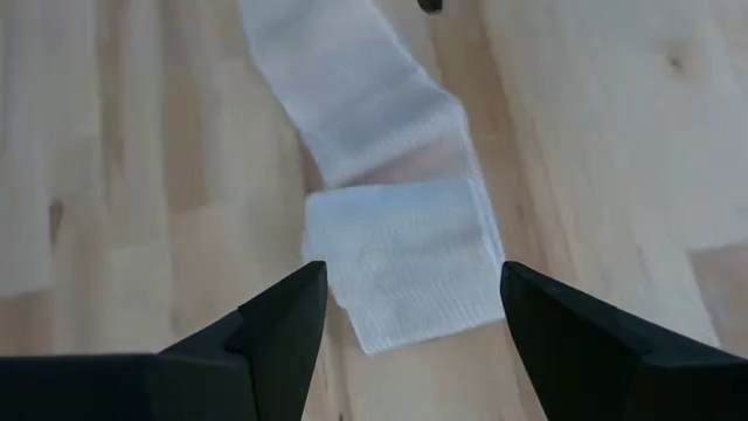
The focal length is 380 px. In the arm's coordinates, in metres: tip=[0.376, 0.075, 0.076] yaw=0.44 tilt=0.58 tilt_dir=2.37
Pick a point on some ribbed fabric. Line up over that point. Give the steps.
Ribbed fabric: at (403, 233)
Going straight down, the gripper lands at: (432, 277)
Gap right in the image ≈ -0.011 m
Gap up in the image ≈ 0.019 m
Image right, in the arm's axes = (cos(yaw), sin(yaw)) = (cos(0.44), sin(0.44)) = (0.905, 0.426)
Image up, in the arm's axes = (-sin(yaw), cos(yaw)) = (-0.426, 0.905)
Move = gap right × image right + gap up × image up = -0.011 × (0.905, 0.426) + 0.019 × (-0.426, 0.905) = (-0.018, 0.013) m
Target = tip + move = (0.376, 0.075) + (-0.018, 0.013) = (0.358, 0.088) m
Length of the move = √((-0.018)² + 0.013²) = 0.022 m
Lined up already (within 0.02 m)? 0.022 ≥ 0.02, so no
